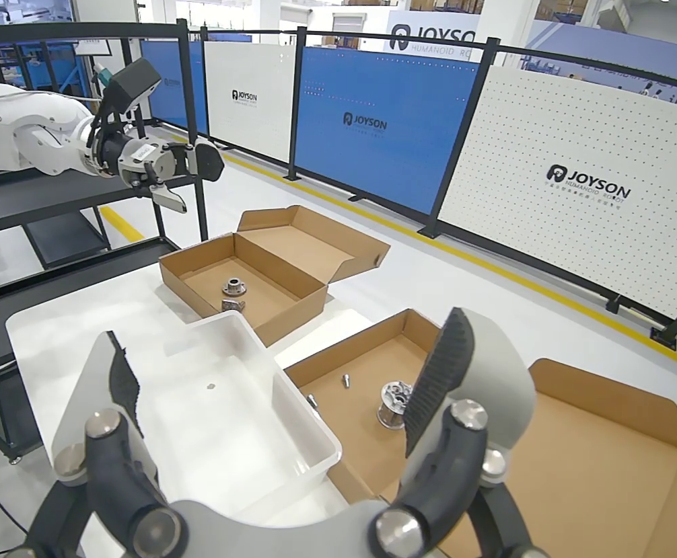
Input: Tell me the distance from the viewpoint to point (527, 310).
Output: It's roughly 5.6 feet from the lens.
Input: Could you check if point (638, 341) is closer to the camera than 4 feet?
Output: No
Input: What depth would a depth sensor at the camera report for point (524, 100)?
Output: Its depth is about 5.7 feet.
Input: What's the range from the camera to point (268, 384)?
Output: It's about 1.6 feet away.
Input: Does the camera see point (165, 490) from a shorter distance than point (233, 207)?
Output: Yes
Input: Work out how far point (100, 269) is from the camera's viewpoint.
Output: 2.9 feet from the camera.
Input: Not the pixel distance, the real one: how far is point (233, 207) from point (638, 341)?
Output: They're about 7.7 feet apart.
